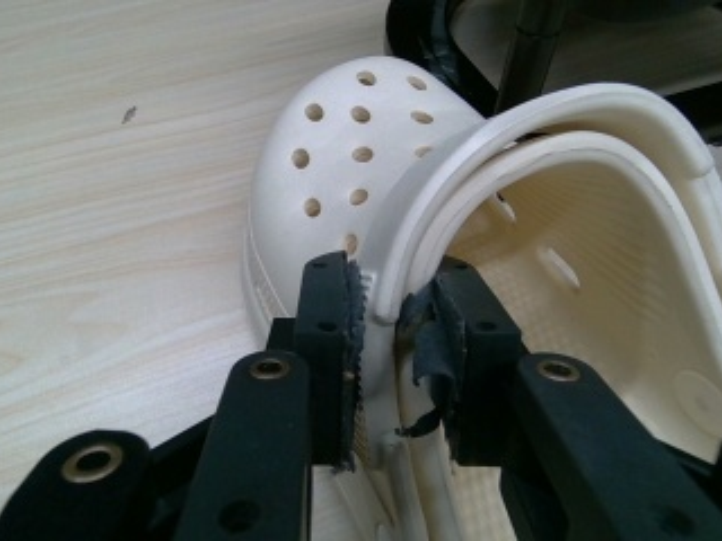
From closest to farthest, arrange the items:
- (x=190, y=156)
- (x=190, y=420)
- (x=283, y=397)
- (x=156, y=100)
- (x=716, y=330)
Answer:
1. (x=283, y=397)
2. (x=716, y=330)
3. (x=190, y=420)
4. (x=190, y=156)
5. (x=156, y=100)

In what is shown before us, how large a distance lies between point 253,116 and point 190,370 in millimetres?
154

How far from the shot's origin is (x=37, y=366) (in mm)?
187

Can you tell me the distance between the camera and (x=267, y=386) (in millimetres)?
68

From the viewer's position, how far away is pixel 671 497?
0.051 meters

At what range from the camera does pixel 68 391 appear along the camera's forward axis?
18.1cm

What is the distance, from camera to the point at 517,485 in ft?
0.241

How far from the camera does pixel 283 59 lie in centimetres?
30.7

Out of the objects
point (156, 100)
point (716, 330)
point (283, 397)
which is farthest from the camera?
point (156, 100)

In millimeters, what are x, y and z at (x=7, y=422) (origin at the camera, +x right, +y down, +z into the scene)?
(-129, 56, 174)

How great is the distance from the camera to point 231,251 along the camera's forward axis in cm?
21.9

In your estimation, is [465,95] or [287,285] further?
[465,95]

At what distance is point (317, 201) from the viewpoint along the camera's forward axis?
15.3 cm

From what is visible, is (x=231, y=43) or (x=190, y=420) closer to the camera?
(x=190, y=420)

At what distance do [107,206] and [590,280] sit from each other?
216mm

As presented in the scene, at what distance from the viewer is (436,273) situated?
3.88 inches

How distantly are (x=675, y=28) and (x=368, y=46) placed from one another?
197mm

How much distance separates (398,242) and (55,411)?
158mm

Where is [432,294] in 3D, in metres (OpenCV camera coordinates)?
(0.014, 0.005, 0.097)

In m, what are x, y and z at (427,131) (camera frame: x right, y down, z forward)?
(0.022, -0.046, 0.163)

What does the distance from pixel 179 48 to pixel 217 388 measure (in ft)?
0.798
